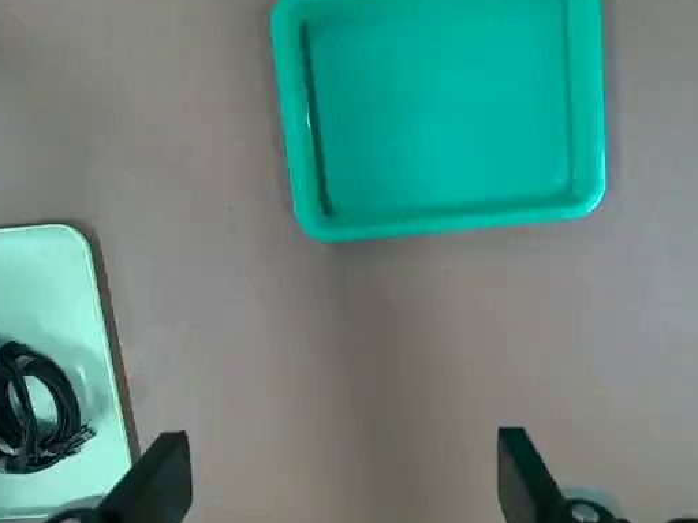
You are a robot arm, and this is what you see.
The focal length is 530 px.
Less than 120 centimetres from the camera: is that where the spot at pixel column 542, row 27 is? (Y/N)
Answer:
Y
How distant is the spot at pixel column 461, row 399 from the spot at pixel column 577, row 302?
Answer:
About 17.8 centimetres apart.
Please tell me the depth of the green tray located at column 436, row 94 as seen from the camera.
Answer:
I'd estimate 55.9 centimetres.
